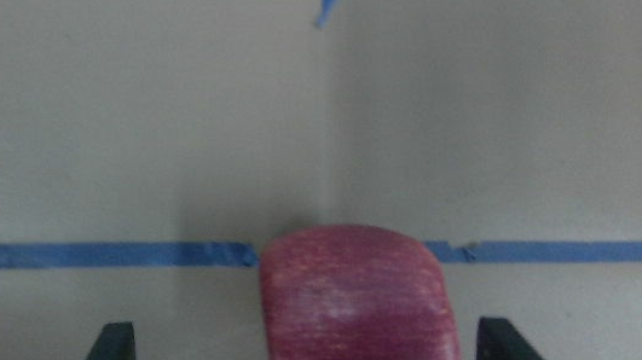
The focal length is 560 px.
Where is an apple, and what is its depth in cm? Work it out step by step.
Position in the image: (360, 329)
Opposite edges: (265, 321), (453, 321)
Size in pixels = 453 - 265 = 188 px
Actual size ~ 6.4 cm
Depth = focal length * actual size / size in pixels = 560 * 6.4 / 188 = 19.1 cm
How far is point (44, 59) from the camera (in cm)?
21.7
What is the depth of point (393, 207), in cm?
24.0
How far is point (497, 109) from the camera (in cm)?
25.1
